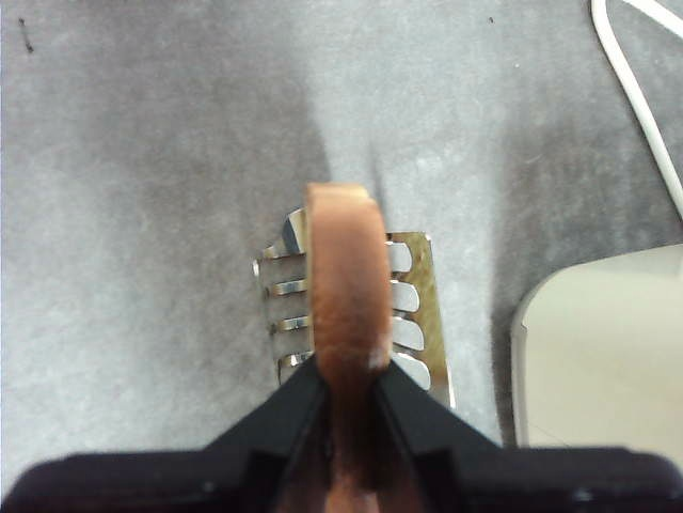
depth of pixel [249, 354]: 25.0 centimetres
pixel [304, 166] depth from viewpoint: 25.4 centimetres
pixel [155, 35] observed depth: 23.4 centimetres
